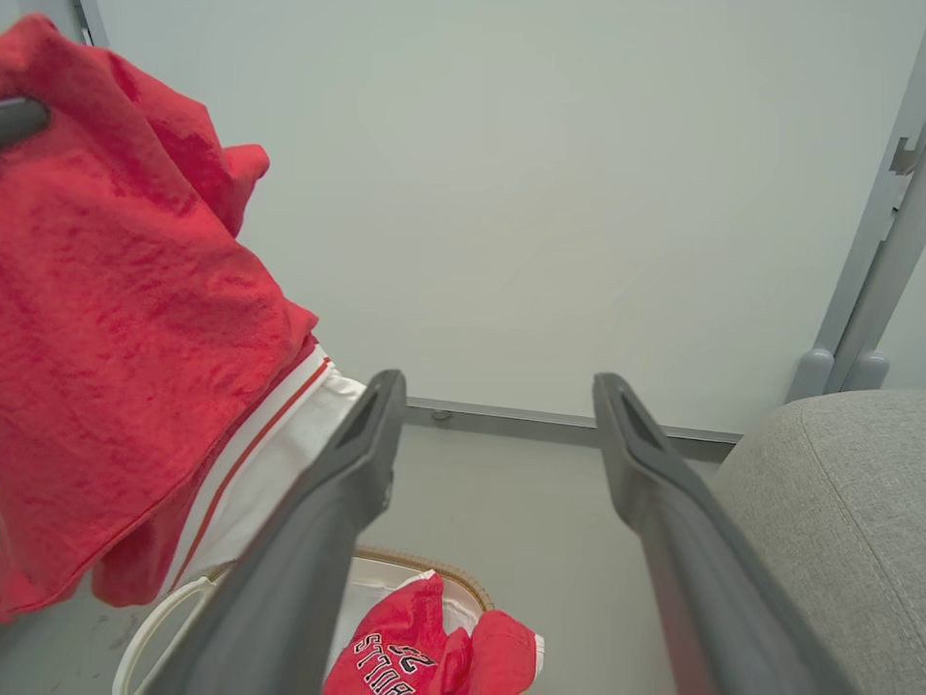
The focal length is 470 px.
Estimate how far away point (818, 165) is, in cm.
50.3
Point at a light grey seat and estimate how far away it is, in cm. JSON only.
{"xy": [909, 498], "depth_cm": 27.3}
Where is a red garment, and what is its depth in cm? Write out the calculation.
Location: (98, 331)
Endpoints: (4, 34), (179, 530)
Size in the image = √((179 - 4)² + (530 - 34)²) = 526 px
Actual size ≈ 20.0 cm
Distance from the camera = focal length · actual size / size in the image = 470 · 20.0 / 526 = 17.9 cm
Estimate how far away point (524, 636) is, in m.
0.387
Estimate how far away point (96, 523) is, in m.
0.175
